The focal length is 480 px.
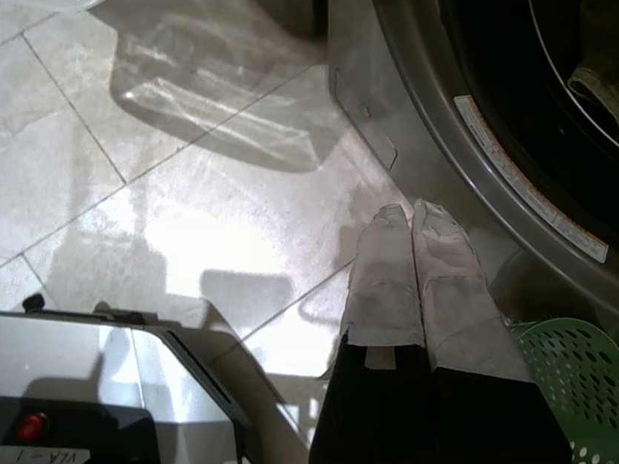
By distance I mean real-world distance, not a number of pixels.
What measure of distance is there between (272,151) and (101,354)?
44.1 cm

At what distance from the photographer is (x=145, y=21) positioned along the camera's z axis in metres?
0.91

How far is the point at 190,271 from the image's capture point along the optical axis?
84.6 centimetres

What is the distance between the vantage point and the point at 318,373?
2.676ft

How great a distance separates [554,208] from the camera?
0.49m

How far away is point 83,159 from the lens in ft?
2.88

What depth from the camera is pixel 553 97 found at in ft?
1.56

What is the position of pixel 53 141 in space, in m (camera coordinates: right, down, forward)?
(-0.436, -0.156, 0.885)

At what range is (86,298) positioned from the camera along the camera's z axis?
33.25 inches

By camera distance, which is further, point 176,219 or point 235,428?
point 176,219

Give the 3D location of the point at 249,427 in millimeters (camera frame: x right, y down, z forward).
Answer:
(-74, 247, 620)

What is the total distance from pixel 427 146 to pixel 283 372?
45.1cm

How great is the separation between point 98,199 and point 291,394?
1.527ft

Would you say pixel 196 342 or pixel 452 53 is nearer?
pixel 452 53

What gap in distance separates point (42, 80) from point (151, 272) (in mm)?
392

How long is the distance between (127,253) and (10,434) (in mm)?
338

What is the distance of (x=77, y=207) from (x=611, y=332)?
32.61 inches

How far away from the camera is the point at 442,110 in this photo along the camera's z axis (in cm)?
53.8

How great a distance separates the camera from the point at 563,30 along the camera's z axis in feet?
1.60

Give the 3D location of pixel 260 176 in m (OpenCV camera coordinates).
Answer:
(-0.083, -0.098, 0.866)

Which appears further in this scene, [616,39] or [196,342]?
[196,342]
